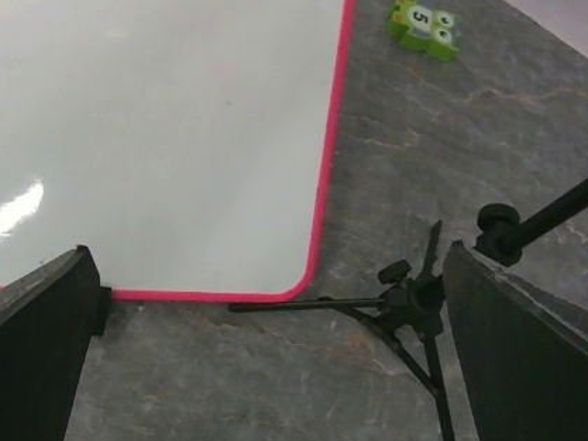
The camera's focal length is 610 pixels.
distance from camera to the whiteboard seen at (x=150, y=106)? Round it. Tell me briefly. Approximately 34 cm.
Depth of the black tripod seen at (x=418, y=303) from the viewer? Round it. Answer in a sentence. That's 38 cm.
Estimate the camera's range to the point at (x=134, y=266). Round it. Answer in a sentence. It's 36 cm away.
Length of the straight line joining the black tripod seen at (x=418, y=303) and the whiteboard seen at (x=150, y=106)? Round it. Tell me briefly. Around 20 cm.
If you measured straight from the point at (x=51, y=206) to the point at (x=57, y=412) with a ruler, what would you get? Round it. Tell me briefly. roughly 24 cm
